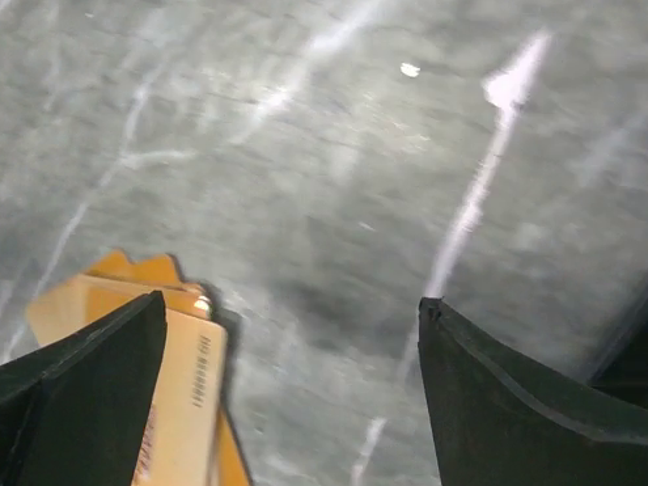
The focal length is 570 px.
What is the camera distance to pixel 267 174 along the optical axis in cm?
17.1

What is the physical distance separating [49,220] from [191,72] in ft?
0.257

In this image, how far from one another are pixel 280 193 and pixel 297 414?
0.070 m

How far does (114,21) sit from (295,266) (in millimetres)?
98

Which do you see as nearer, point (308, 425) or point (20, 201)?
point (308, 425)

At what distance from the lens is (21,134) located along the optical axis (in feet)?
0.653

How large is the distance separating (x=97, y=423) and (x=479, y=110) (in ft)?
0.379

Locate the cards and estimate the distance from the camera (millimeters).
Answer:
[183, 448], 193 millimeters

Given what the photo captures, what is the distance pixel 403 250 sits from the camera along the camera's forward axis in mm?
162

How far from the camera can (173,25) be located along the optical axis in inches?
6.80

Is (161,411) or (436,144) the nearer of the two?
(436,144)

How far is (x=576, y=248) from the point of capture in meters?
0.147

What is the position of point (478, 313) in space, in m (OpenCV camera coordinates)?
(0.042, 0.019, 0.158)

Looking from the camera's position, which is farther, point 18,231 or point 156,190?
point 18,231

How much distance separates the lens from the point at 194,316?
18.1 centimetres

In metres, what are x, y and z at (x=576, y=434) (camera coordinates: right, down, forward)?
(0.027, 0.021, 0.062)

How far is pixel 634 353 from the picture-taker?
0.463 feet

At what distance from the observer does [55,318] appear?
0.204 metres
